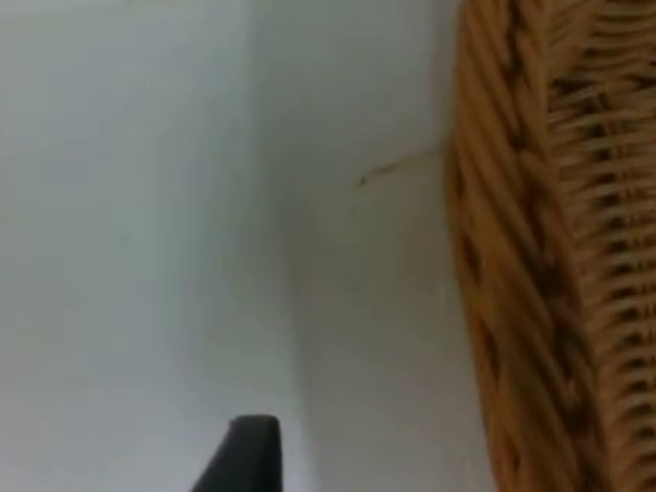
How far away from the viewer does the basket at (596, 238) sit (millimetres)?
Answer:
216
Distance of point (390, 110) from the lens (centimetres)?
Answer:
21.3
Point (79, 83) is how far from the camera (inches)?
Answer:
7.5
